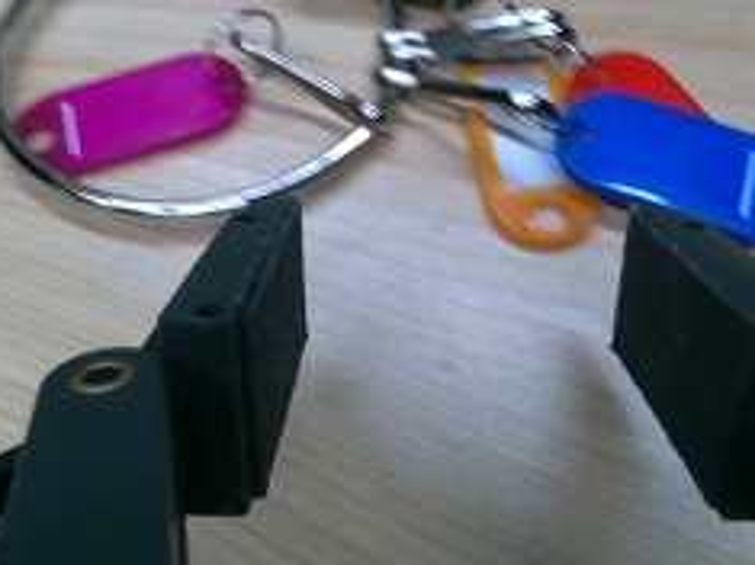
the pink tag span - 4.4 centimetres.
